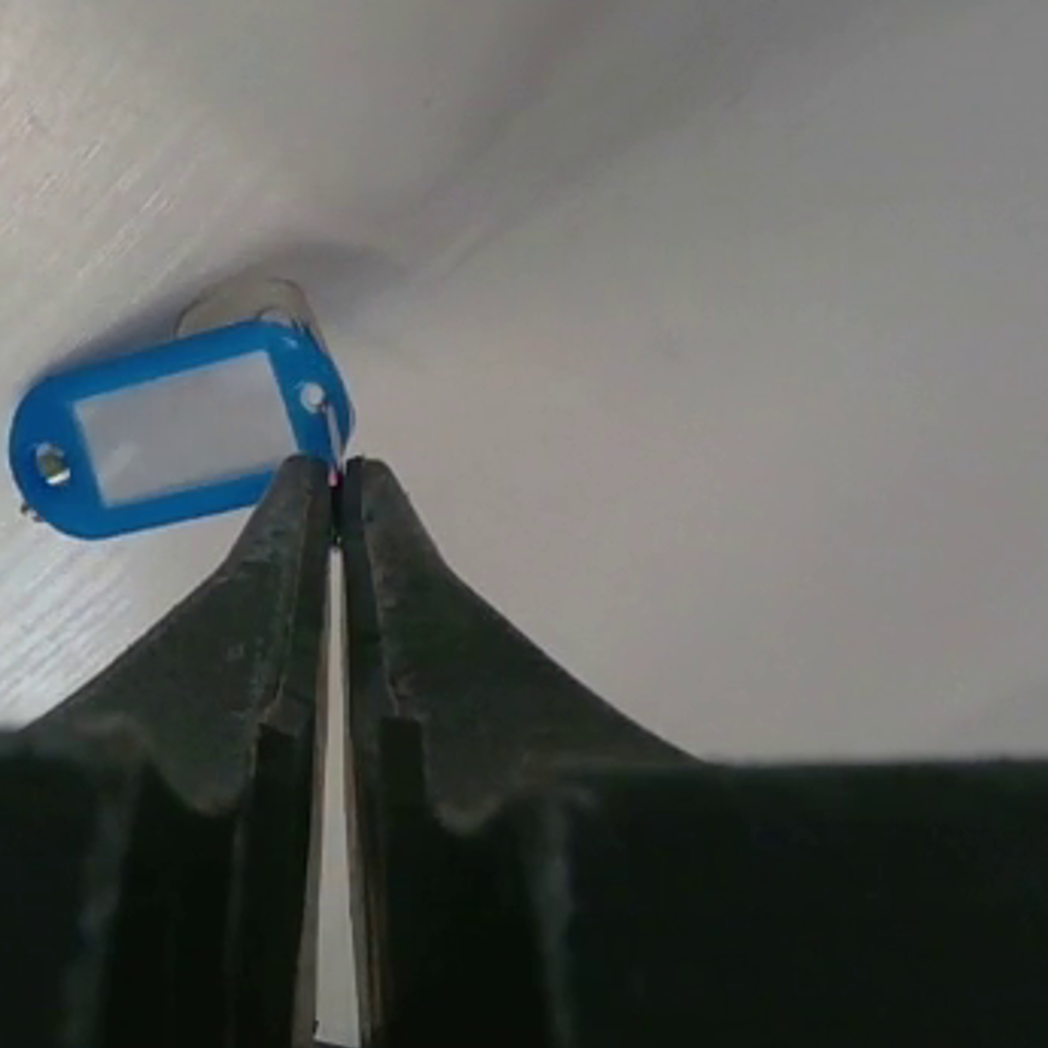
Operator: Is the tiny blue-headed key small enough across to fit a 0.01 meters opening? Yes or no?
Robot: no
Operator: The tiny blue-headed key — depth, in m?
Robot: The depth is 0.167 meters.
